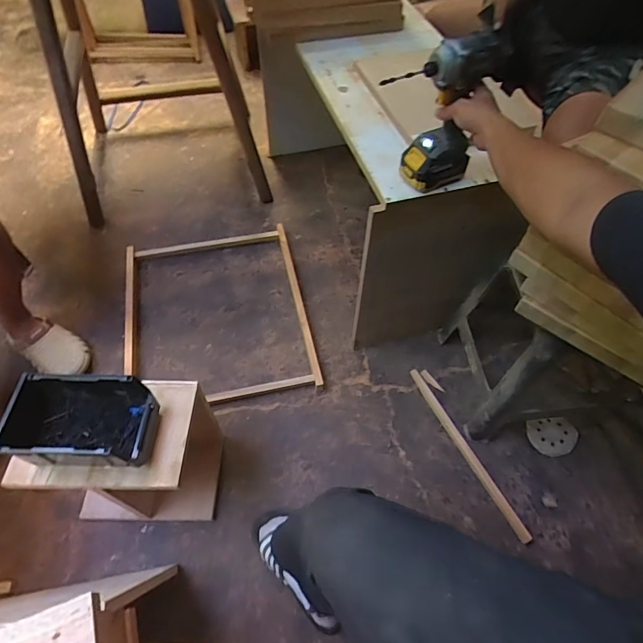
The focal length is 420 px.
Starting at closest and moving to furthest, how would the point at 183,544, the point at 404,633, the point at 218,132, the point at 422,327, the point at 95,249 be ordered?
the point at 404,633
the point at 183,544
the point at 422,327
the point at 95,249
the point at 218,132

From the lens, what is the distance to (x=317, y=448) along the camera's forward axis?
1071mm

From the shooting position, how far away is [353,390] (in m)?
1.168

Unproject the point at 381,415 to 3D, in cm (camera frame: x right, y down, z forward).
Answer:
(15.9, 25.2, 113.0)

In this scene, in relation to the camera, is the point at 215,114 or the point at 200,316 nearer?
the point at 200,316

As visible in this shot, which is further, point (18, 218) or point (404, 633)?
point (18, 218)

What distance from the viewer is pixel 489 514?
1006mm

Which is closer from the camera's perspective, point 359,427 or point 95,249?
point 359,427

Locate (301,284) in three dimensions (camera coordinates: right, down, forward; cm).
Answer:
(-6.4, -12.1, 138.4)

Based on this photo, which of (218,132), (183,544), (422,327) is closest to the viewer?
(183,544)

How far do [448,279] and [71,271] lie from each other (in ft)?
3.984

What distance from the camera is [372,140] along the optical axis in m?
0.915

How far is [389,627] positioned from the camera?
424mm

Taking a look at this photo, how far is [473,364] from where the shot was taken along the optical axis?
1.064m

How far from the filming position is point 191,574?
2.958 ft

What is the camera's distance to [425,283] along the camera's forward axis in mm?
1104

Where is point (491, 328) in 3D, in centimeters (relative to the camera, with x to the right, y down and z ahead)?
(52.7, 2.0, 131.5)

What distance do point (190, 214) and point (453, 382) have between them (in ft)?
3.586

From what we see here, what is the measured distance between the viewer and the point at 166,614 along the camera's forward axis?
0.844 m

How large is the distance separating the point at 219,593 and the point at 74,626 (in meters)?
0.639

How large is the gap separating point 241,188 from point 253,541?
4.176ft

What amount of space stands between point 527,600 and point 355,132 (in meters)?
0.868

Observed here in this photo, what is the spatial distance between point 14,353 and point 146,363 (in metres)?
0.345
